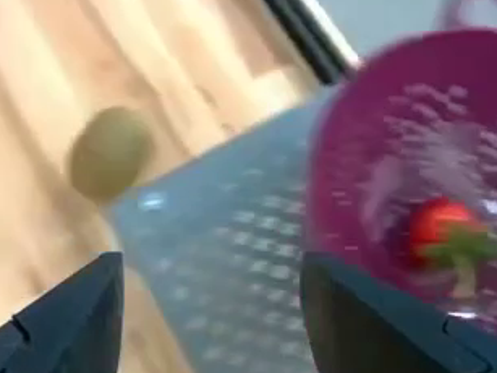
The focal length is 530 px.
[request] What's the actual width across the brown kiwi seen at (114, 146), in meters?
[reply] 0.050 m
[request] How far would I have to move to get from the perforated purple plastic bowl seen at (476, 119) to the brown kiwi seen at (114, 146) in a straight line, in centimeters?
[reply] 22.0 cm
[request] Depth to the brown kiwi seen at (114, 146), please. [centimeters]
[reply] 36.8 cm
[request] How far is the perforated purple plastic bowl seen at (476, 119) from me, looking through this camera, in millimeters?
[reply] 243 mm
